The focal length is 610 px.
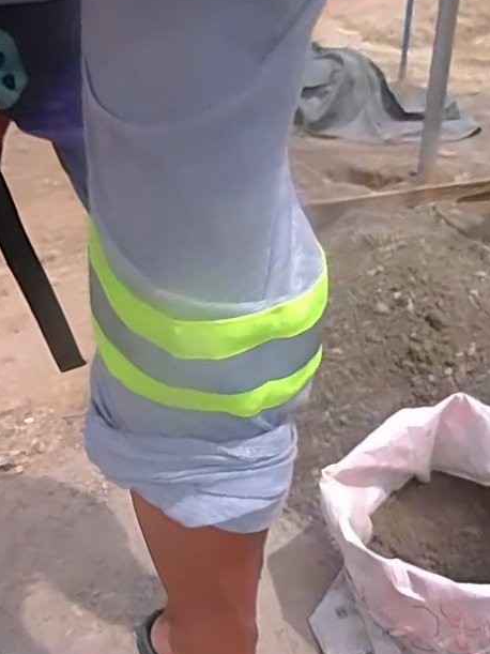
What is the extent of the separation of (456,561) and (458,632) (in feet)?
0.38

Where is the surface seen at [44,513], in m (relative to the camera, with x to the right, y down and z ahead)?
(-0.330, 0.315, 0.997)

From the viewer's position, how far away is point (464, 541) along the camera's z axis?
777mm

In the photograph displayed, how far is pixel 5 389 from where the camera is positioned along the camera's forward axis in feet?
4.42

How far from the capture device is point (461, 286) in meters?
1.30

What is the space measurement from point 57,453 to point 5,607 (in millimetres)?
428

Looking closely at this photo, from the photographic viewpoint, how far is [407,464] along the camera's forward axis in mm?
819

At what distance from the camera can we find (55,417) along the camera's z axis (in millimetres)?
1309

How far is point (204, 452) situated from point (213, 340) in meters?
0.06

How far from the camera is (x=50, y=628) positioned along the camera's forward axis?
0.76 m

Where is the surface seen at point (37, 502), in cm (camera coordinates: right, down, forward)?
(-35.2, 30.7, 103.4)

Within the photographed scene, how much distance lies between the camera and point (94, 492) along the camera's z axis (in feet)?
3.39

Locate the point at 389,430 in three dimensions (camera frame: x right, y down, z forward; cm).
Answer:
(19.4, 14.3, 79.2)

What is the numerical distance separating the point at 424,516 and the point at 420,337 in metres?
0.47

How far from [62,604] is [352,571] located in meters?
0.40

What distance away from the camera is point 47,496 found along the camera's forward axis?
104.8cm

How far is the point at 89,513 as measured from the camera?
97.6 cm
